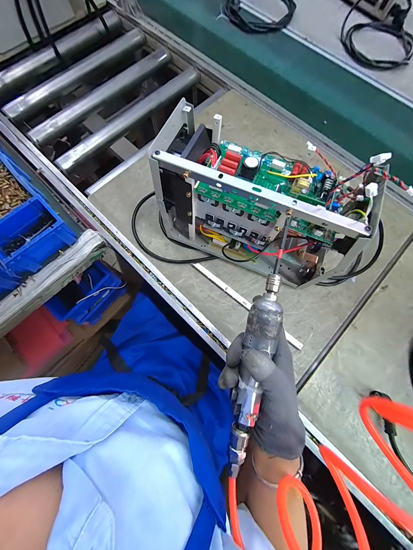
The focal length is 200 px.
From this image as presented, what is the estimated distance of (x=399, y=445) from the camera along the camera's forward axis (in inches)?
15.49

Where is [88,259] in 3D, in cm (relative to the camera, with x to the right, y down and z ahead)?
(-28.5, -3.7, 48.1)

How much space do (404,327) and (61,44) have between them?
143.2cm

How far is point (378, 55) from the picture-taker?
70.3 centimetres

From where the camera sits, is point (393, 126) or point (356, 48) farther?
point (356, 48)

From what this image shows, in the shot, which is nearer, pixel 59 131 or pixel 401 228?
pixel 401 228

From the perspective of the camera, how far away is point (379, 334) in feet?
1.48

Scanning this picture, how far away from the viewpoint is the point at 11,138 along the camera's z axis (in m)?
0.62

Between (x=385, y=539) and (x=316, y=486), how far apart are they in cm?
24.5

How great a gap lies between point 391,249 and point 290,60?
0.74 m

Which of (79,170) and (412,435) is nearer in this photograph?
(412,435)

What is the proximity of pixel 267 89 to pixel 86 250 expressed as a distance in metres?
0.77

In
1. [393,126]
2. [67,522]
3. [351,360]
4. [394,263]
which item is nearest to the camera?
[67,522]

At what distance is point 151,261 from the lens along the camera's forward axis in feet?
1.62

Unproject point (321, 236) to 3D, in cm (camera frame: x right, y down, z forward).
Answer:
(17.4, -5.8, 30.1)

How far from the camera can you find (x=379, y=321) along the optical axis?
0.46m

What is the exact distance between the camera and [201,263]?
1.640ft

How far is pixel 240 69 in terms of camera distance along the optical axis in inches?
27.04

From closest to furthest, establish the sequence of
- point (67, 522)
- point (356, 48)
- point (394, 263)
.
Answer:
point (67, 522) → point (394, 263) → point (356, 48)

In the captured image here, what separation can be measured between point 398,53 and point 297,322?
3.348ft

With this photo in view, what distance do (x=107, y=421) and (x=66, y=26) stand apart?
49.83 inches

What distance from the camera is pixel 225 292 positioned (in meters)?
0.47

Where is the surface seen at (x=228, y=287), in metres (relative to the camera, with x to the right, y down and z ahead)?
(0.052, 0.029, 0.476)
